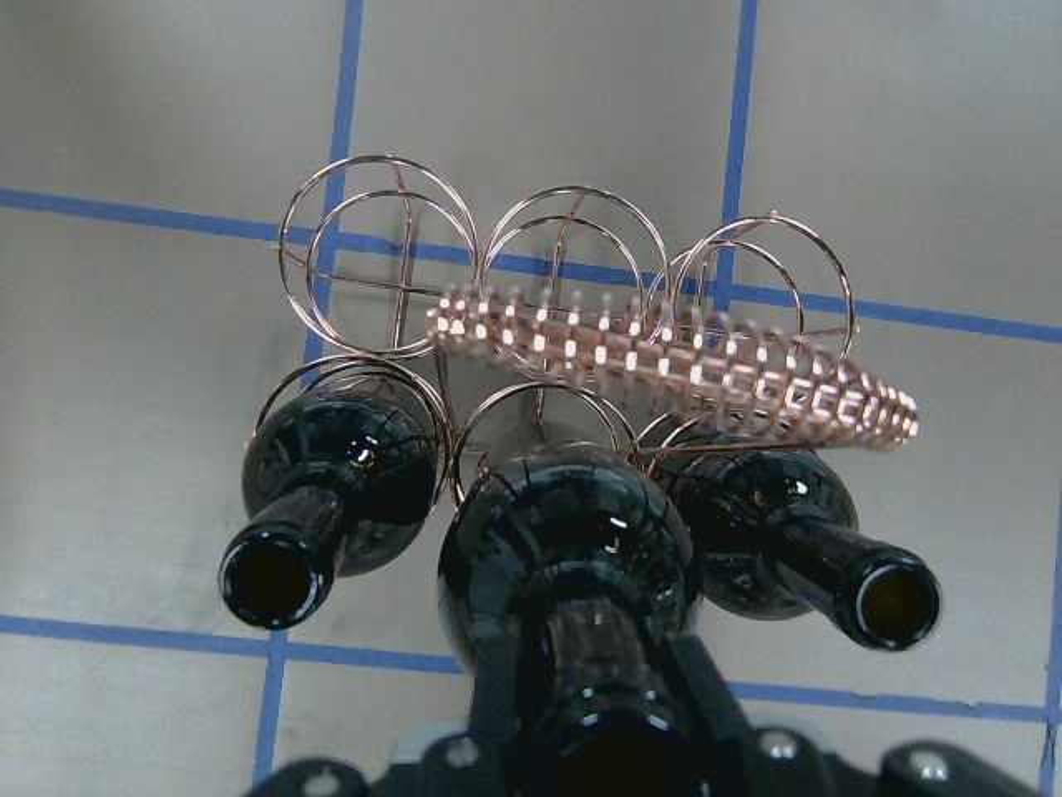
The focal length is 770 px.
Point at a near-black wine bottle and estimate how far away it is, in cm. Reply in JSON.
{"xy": [566, 557], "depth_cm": 18.7}
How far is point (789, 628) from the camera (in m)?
0.462
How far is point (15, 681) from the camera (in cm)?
42.5
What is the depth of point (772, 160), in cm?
46.8
